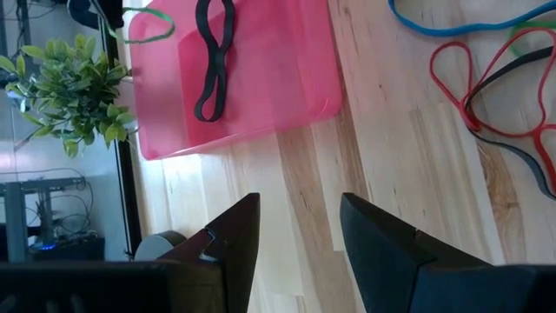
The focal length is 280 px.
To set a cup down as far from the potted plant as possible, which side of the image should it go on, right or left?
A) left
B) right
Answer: B
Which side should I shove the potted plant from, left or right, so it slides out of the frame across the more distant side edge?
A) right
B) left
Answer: B
